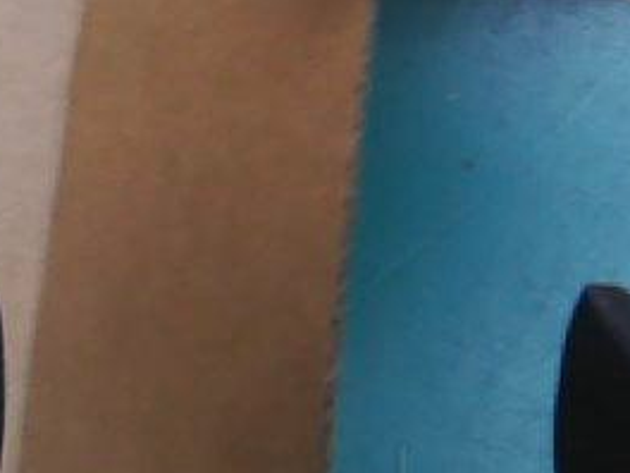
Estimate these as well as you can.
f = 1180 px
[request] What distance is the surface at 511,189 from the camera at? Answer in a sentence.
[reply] From the viewpoint of this photo, the surface at 511,189 is 0.21 m away.
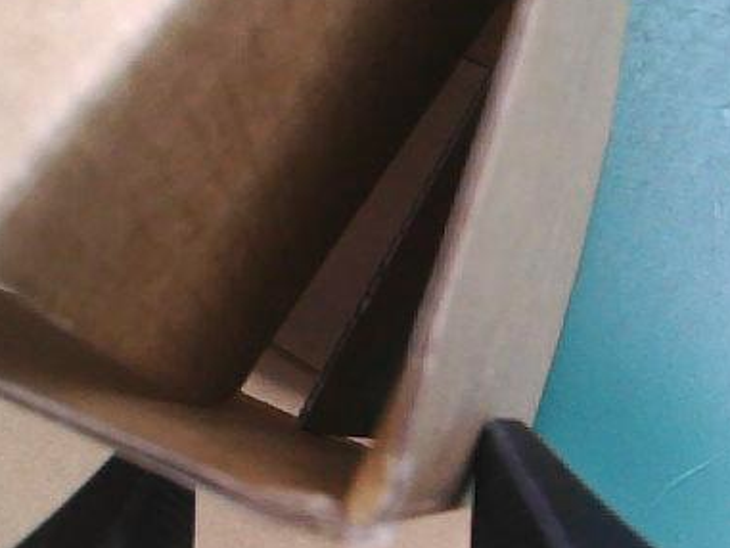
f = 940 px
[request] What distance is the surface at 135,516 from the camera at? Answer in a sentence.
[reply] From the viewpoint of this photo, the surface at 135,516 is 0.09 m away.
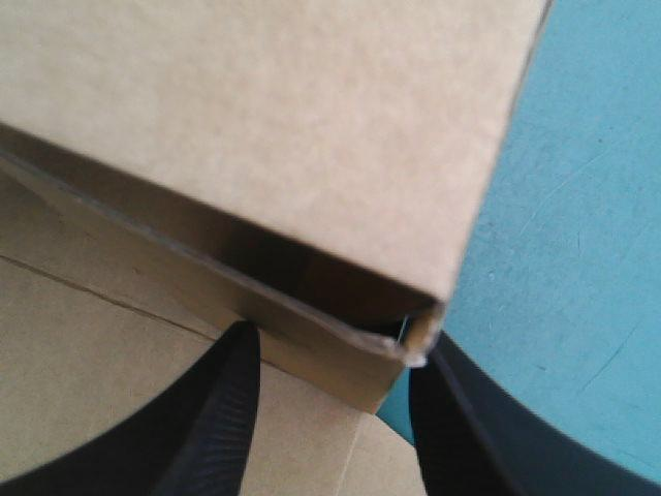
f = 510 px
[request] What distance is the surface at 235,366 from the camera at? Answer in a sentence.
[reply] From the viewpoint of this photo, the surface at 235,366 is 0.10 m away.
